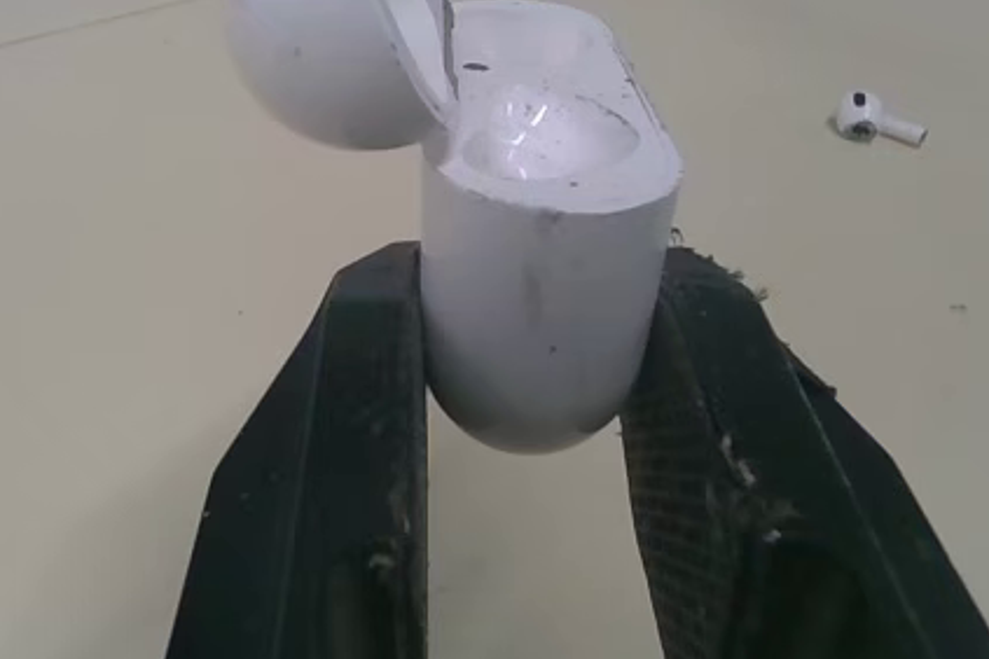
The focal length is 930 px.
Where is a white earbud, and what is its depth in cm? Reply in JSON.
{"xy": [861, 115], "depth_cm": 29.8}
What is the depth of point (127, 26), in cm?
30.7
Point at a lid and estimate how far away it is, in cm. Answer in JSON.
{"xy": [337, 8], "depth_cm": 6.5}
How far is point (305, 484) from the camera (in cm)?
6.1
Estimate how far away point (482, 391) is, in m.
0.076
